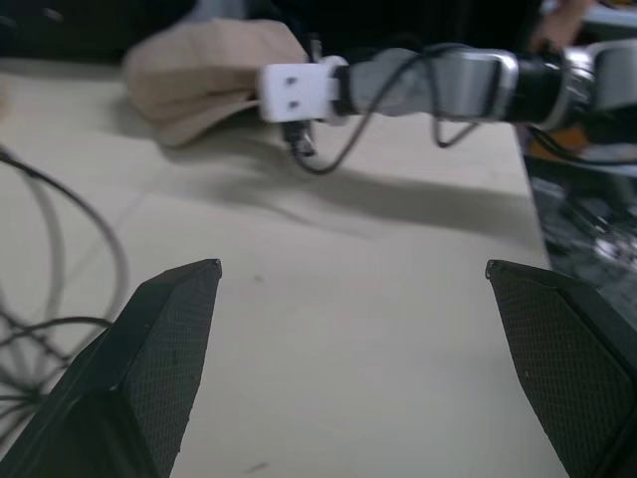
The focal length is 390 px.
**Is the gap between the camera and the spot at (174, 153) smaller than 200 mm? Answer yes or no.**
No

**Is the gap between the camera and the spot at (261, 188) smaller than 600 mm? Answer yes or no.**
Yes

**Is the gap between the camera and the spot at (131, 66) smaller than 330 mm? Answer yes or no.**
No

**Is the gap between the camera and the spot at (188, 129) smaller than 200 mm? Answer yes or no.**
No

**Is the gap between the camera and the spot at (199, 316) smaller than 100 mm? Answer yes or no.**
Yes

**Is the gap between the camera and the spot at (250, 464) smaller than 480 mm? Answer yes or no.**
Yes

